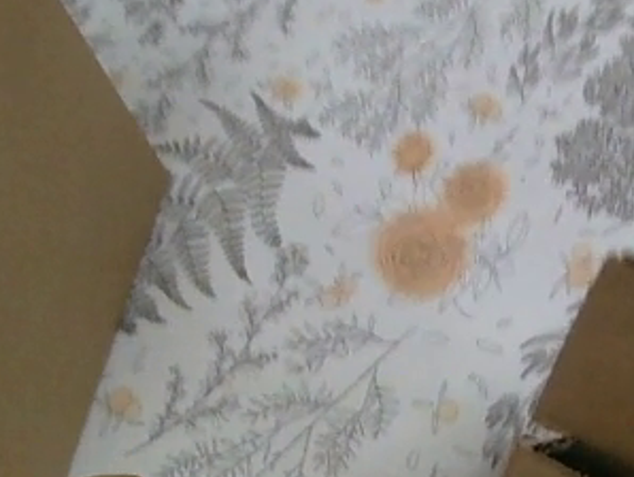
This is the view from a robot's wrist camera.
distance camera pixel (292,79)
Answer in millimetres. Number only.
458
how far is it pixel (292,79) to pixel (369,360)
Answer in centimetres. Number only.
16.5
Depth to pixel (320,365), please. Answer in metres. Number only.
0.389
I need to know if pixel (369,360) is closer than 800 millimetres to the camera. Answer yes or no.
Yes.
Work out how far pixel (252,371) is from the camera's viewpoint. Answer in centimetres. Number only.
39.5
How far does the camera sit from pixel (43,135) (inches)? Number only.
12.8
